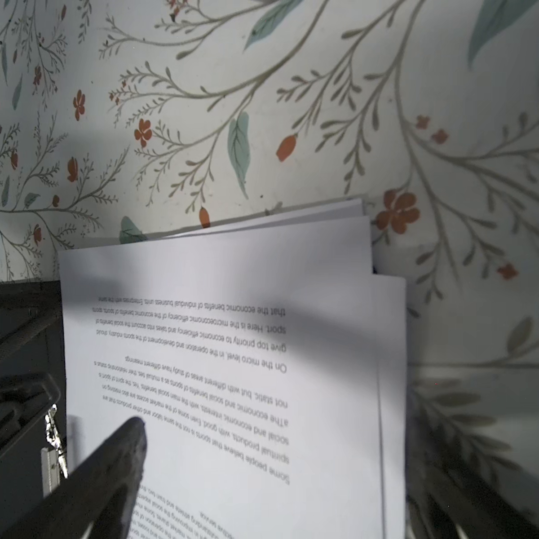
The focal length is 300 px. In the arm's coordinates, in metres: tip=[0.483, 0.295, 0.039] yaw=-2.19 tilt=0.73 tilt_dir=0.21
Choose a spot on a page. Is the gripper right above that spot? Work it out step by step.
Page: at (228, 345)
Going straight down, the gripper lands at: (302, 409)
Gap right in the image ≈ -0.036 m
Gap up in the image ≈ 0.017 m
Image right, in the arm's axes = (cos(yaw), sin(yaw)) = (cos(-2.19), sin(-2.19)) = (-0.580, -0.814)
Image up, in the arm's axes = (-sin(yaw), cos(yaw)) = (0.814, -0.580)
Move = gap right × image right + gap up × image up = -0.036 × (-0.580, -0.814) + 0.017 × (0.814, -0.580) = (0.035, 0.019) m
Goal = tip + move = (0.483, 0.295) + (0.035, 0.019) = (0.518, 0.314) m
Length of the move = √(0.035² + 0.019²) = 0.040 m
Lined up (within 0.02 m)? 0.040 ≥ 0.02, so no
